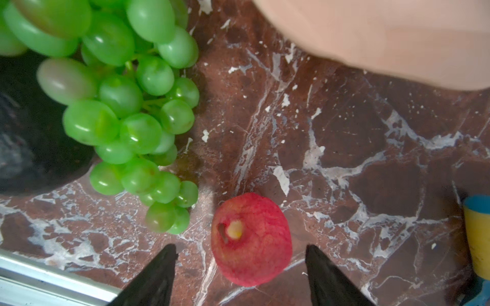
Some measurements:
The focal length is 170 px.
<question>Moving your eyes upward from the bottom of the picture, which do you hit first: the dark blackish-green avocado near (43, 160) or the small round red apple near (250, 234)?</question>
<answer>the small round red apple</answer>
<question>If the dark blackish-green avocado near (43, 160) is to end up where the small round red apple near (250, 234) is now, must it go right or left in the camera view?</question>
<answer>right</answer>
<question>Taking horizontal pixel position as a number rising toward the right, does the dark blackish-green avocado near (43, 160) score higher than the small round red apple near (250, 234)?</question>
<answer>no</answer>
